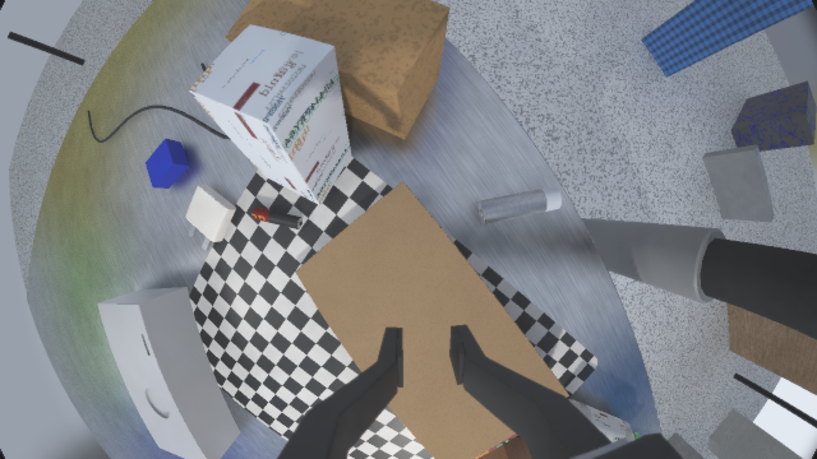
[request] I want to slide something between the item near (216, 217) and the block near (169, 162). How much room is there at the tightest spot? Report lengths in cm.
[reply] 3.5 centimeters
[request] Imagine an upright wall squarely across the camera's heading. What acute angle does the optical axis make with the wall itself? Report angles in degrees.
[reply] 4°
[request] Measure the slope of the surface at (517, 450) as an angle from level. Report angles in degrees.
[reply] 90°
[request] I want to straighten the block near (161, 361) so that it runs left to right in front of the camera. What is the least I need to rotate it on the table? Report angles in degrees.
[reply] 82°
